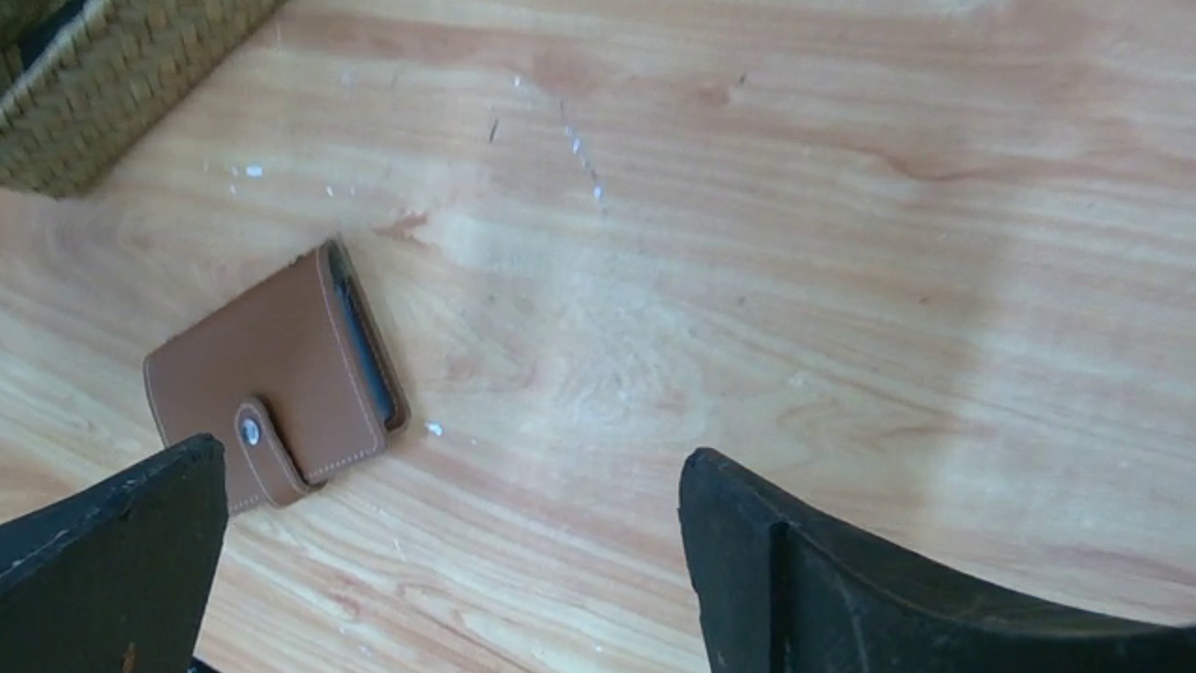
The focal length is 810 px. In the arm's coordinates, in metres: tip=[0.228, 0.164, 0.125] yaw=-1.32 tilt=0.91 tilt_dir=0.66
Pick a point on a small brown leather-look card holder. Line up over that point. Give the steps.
Small brown leather-look card holder: pixel (272, 379)
Where the gripper would land: (635, 394)
Error right in the image ≈ -0.133 m
Error up in the image ≈ 0.001 m
Image right, in the arm's axes = (cos(yaw), sin(yaw)) = (cos(-1.32), sin(-1.32)) = (0.248, -0.969)
Image up, in the arm's axes = (-sin(yaw), cos(yaw)) = (0.969, 0.248)
Move = error right × image right + error up × image up = -0.133 × (0.248, -0.969) + 0.001 × (0.969, 0.248) = (-0.032, 0.129) m
Goal = tip + move = (0.228, 0.164) + (-0.032, 0.129) = (0.196, 0.293) m
Distance to move = √((-0.032)² + 0.129²) = 0.133 m
Lined up to begin with (within 0.02 m)? 0.133 ≥ 0.02, so no
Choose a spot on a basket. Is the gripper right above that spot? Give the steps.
Basket: pixel (107, 14)
Where the gripper would land: (635, 394)
Error right in the image ≈ -0.162 m
Error up in the image ≈ 0.125 m
Image right, in the arm's axes = (cos(yaw), sin(yaw)) = (cos(-1.32), sin(-1.32)) = (0.248, -0.969)
Image up, in the arm's axes = (-sin(yaw), cos(yaw)) = (0.969, 0.248)
Move = error right × image right + error up × image up = -0.162 × (0.248, -0.969) + 0.125 × (0.969, 0.248) = (0.081, 0.188) m
Goal = tip + move = (0.228, 0.164) + (0.081, 0.188) = (0.309, 0.352) m
Distance to move = √(0.081² + 0.188²) = 0.205 m
Lined up (within 0.02 m)? 0.205 ≥ 0.02, so no
